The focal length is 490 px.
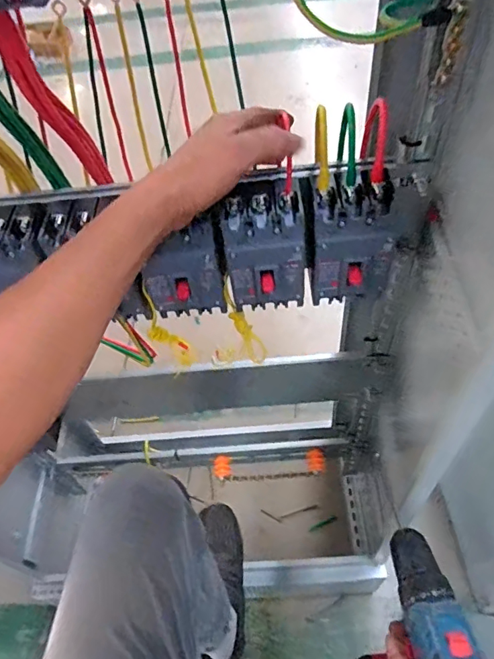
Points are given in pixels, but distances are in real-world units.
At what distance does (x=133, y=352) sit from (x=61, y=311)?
464 mm

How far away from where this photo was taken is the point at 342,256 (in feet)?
1.515

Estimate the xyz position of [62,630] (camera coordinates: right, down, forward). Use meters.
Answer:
(-0.183, 0.297, 0.477)

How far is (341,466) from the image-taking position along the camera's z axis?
1.181m

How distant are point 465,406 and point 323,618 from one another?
1.827 feet

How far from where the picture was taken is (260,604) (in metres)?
1.070

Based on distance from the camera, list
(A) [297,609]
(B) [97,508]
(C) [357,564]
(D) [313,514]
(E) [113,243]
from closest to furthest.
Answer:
(E) [113,243] → (B) [97,508] → (C) [357,564] → (A) [297,609] → (D) [313,514]

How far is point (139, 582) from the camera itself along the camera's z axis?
1.603 ft

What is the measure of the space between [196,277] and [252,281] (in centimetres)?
5.6

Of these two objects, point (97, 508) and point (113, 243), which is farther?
point (97, 508)

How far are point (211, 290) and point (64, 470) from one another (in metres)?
0.748

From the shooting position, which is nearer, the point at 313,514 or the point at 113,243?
the point at 113,243

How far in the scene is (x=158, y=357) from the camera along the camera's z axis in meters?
0.809

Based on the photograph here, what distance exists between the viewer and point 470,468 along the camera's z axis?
95.7 cm

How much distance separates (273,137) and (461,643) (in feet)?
1.396

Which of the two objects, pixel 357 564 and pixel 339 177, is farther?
pixel 357 564

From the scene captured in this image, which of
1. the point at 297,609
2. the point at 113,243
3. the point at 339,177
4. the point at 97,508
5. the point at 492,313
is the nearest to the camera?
the point at 113,243

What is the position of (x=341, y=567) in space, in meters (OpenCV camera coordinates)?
(0.182, 0.458, 0.929)

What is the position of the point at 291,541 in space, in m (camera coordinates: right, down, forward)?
(0.108, 0.513, 1.167)

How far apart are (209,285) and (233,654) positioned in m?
0.700

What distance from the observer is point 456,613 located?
40.1cm

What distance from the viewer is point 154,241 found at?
38.1cm

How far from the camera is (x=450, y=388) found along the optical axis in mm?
970
